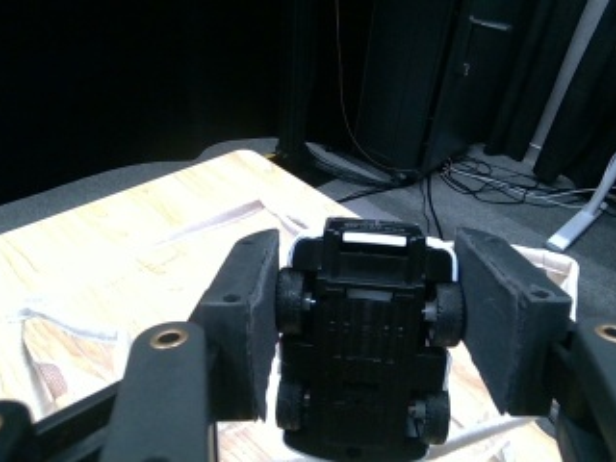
Not the pixel distance, the real one: how far is pixel (557, 128) from the toy car located at (362, 347)? Round it. 2.0 m.
Is pixel (68, 187) more distant from the camera than 2 m? No.
Of pixel (557, 128) and the toy car located at (362, 347), which has the smaller depth? The toy car located at (362, 347).
Can you tell how far pixel (58, 220) is from the camera? Round it. 0.5 m.
Is it pixel (179, 20) or pixel (553, 58) that's farther from the camera? Pixel (553, 58).
Pixel (77, 31) — depth? Round it. 1.3 m.
What's the as-the-crow-flies distance from pixel (179, 20) to pixel (58, 220)? Round it. 1.2 m.
Is the camera more than 0.1 m away from pixel (580, 401)? No.
